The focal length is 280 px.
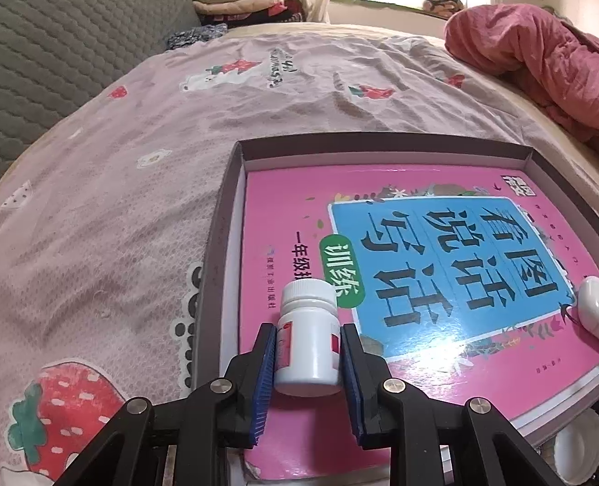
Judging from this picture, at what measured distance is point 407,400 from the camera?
6.4 cm

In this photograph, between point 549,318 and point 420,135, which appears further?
point 420,135

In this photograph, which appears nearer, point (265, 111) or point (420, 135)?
point (420, 135)

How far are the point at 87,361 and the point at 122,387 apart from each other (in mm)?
34

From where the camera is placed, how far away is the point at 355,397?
0.07 meters

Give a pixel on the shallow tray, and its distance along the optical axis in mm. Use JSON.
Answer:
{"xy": [219, 274], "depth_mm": 135}

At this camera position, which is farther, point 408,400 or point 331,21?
point 331,21

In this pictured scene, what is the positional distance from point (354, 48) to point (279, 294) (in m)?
0.65

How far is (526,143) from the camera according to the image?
0.31 metres

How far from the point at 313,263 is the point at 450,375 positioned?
95 mm

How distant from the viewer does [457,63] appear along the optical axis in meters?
0.47

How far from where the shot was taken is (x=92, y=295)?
0.15 meters

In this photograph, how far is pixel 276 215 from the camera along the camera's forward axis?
0.620 feet

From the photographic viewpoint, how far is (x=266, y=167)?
22.3 centimetres

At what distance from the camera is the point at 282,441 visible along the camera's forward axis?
0.314 ft

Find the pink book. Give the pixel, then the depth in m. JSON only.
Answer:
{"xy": [430, 312], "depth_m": 0.135}

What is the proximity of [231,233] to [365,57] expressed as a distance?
1.742 ft

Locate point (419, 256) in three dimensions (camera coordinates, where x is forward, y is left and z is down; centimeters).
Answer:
(16.0, -7.2, 0.8)

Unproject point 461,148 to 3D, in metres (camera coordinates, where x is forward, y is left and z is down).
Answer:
(0.224, -0.150, -0.091)
